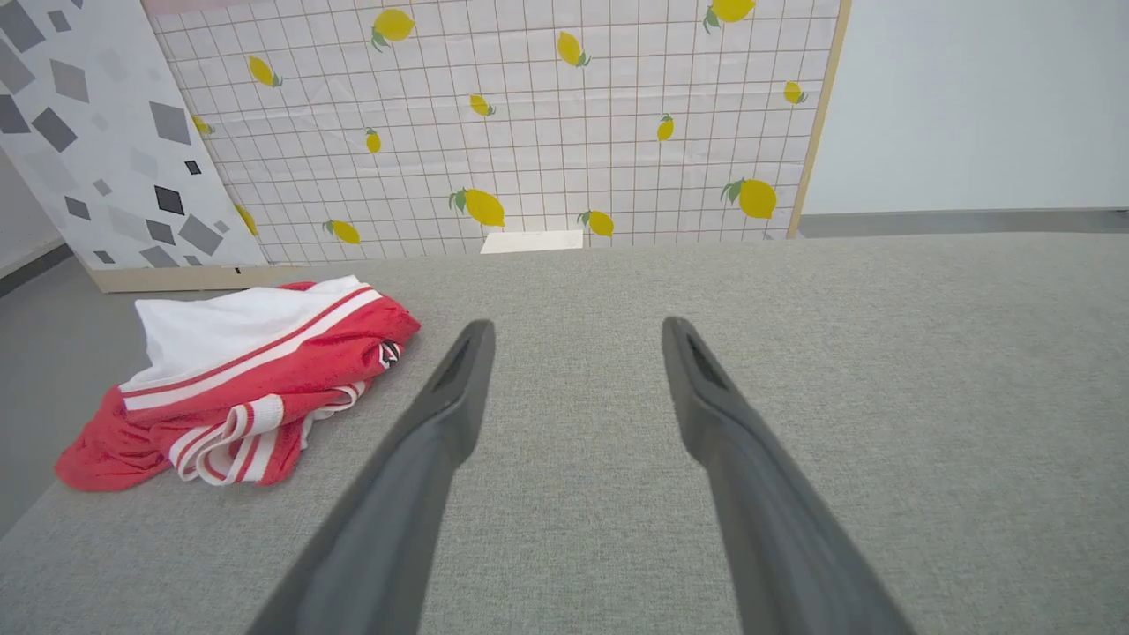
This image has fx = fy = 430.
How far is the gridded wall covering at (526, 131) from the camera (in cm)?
87.3
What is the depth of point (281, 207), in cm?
96.8
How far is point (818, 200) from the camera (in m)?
1.108
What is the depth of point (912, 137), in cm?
100.4
